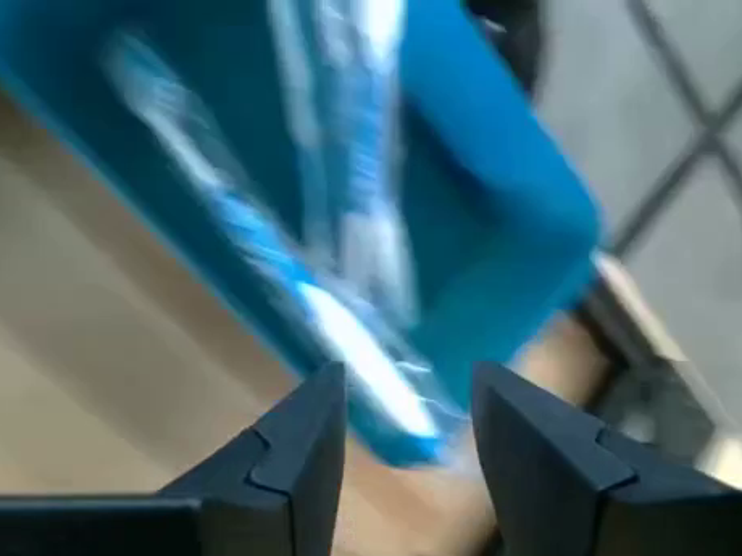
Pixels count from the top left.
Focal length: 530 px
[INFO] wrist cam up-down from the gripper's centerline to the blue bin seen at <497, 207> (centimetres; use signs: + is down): -1.0
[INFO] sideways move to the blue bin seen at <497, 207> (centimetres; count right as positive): +4.5
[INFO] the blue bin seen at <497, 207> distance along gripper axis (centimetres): 12.9
